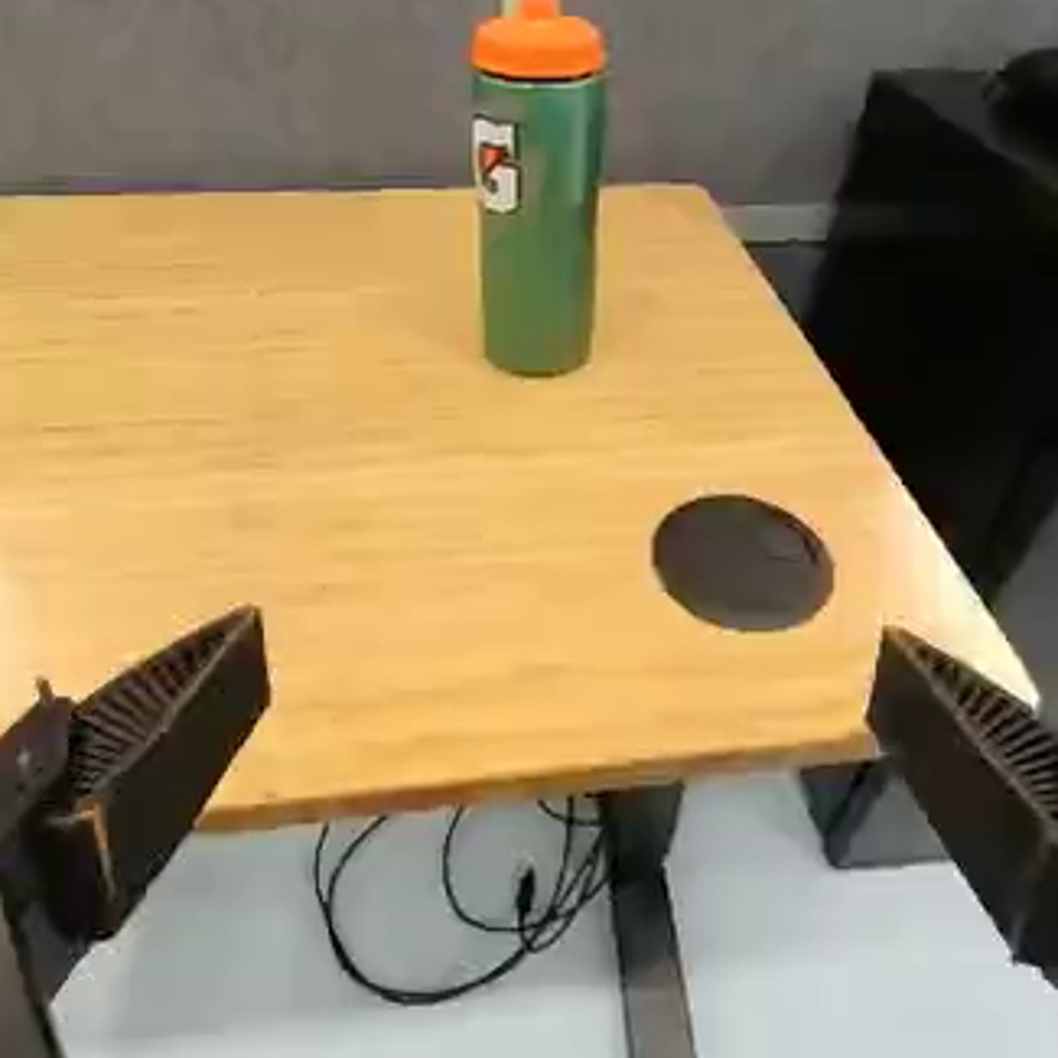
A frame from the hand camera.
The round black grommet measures 0.096 metres across.
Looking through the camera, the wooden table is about 0.469 metres away.
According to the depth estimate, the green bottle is 0.465 metres from the camera.
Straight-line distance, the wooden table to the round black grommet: 0.395 metres.
